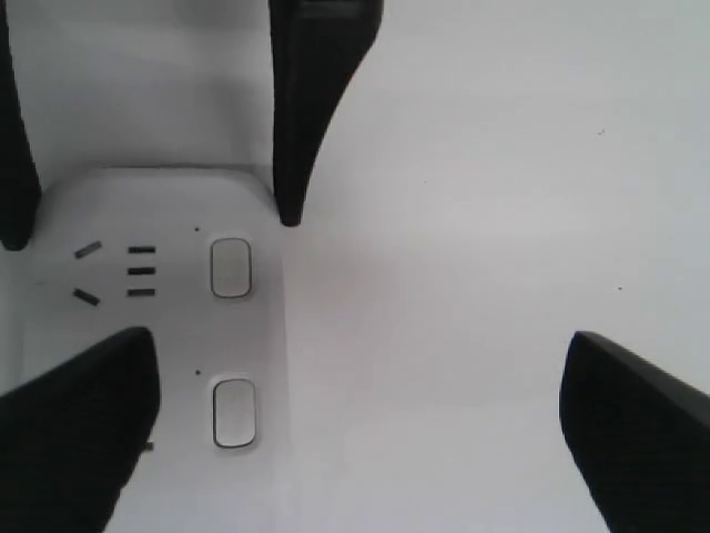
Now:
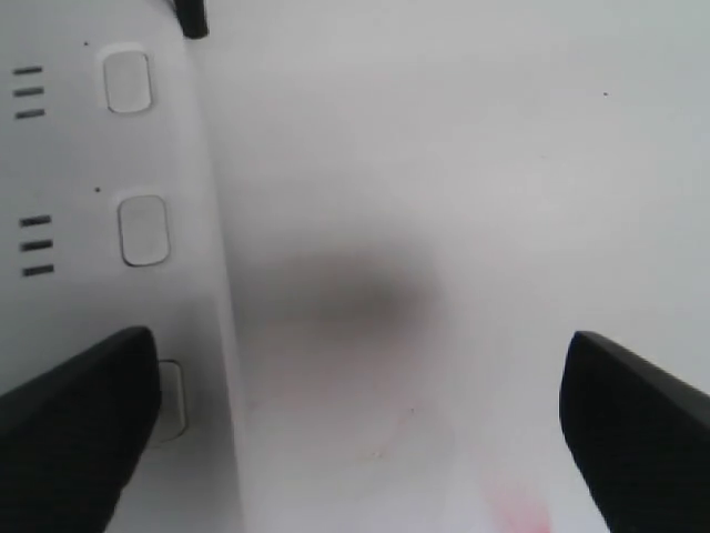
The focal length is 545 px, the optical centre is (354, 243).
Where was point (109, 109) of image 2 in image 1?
[212, 292]
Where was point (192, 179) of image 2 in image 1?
[279, 363]
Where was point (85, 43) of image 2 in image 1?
[196, 229]
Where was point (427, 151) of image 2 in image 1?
[468, 328]
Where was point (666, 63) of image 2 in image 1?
[670, 266]
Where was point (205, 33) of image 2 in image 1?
[298, 223]
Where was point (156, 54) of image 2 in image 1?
[258, 244]
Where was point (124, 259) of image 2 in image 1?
[216, 441]
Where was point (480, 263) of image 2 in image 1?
[507, 439]
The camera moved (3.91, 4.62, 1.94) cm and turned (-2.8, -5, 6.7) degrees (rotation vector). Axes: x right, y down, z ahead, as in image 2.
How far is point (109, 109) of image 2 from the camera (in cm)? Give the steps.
Match in image 1: (212, 292)
Lens distortion: small
Without the rotation = (212, 292) rotated by (2.8, 5, -6.7) degrees = (267, 278)
Parallax in y = 278 - 109 = 169 px
Pixels from centre = 278 - 243 = 35 px
Depth = (focal length * move down - pixels from centre * move ahead) / parallax = (545 * 4.62 - 35 * 1.94) / 169 = (2517.9 - 67.9) / 169 = 2450 / 169 = 14.5 cm
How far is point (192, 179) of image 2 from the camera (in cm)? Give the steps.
Match in image 1: (279, 363)
Lens distortion: small
Without the rotation = (279, 363) rotated by (2.8, 5, -6.7) degrees = (340, 340)
Parallax in y = 340 - 179 = 161 px
Pixels from centre = 340 - 243 = 97 px
Depth = (focal length * move down - pixels from centre * move ahead) / parallax = (545 * 4.62 - 97 * 1.94) / 161 = (2517.9 - 188.18) / 161 = 2329.72 / 161 = 14.5 cm
